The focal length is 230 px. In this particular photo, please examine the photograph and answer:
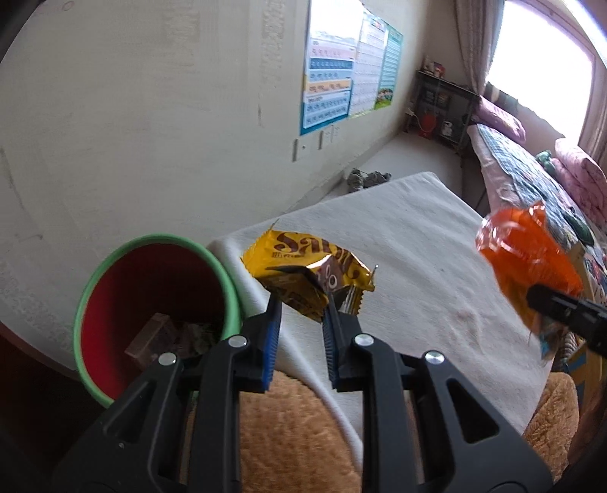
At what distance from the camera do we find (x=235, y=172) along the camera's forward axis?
1.960ft

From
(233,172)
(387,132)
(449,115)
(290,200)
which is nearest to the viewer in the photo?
(233,172)

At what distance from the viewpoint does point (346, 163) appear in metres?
1.239

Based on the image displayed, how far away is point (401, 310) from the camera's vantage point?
0.272 metres

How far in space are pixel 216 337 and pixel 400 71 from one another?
6.385 ft

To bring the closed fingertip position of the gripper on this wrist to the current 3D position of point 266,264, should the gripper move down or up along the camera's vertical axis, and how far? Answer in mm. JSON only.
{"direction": "up", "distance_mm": 24}

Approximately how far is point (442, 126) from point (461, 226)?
91.15 inches

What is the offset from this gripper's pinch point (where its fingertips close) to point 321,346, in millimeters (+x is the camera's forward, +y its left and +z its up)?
(105, -22, -83)

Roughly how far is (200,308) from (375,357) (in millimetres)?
360

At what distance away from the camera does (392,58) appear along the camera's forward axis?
1.081 metres

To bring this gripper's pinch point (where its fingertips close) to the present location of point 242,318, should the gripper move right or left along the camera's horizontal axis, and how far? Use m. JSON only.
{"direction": "left", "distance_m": 0.065}

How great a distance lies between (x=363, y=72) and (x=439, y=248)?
973mm

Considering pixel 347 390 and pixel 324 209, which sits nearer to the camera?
pixel 347 390

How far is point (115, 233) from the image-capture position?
1.193ft

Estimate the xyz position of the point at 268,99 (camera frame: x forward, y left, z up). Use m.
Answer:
(0.548, 0.089, 0.376)

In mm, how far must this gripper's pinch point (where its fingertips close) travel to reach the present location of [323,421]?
104

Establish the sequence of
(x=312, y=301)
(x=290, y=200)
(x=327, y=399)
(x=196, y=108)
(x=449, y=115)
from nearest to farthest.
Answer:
(x=312, y=301), (x=327, y=399), (x=196, y=108), (x=290, y=200), (x=449, y=115)

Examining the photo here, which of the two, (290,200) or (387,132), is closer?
(290,200)

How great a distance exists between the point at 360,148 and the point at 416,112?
1.383m

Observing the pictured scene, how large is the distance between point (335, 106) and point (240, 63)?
549 mm

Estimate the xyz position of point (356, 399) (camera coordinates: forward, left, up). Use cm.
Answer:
(19.5, -5.6, -16.5)

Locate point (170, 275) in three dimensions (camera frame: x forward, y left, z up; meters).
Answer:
(0.316, 0.200, -0.056)

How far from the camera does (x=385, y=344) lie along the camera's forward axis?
7.3 centimetres

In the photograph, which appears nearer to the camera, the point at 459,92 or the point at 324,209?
the point at 324,209

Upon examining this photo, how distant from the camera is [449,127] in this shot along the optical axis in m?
1.941

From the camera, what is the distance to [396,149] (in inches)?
69.08

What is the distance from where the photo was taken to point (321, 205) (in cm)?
40.4
